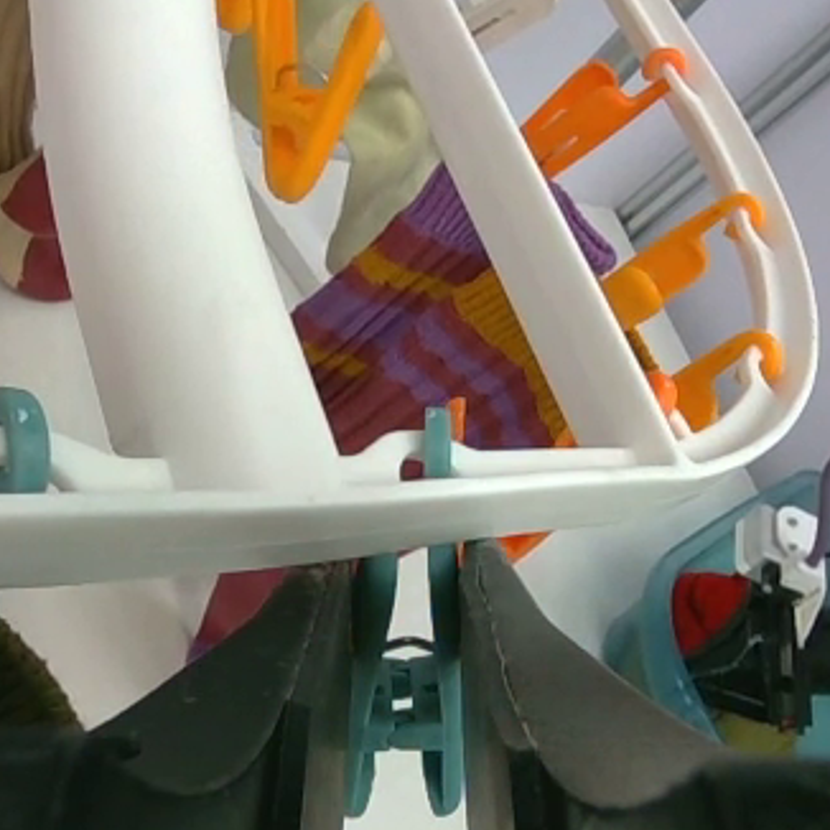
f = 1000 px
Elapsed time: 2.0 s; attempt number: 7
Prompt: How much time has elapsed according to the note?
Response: 2.0 s

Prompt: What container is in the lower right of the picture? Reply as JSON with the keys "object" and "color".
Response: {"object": "bin", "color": "teal"}

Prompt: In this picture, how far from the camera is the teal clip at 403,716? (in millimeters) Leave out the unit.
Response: 137

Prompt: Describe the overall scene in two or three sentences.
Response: A close-up wrist view shows a gripper working at a white plastic hanging rack fitted with colorful clips. Striped knitted fabric and a pale cloth are visible behind the rack's bars. A bin and part of another mechanical device can be seen off to one side.

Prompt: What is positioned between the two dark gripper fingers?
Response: A teal clip is between the two gripper fingers.

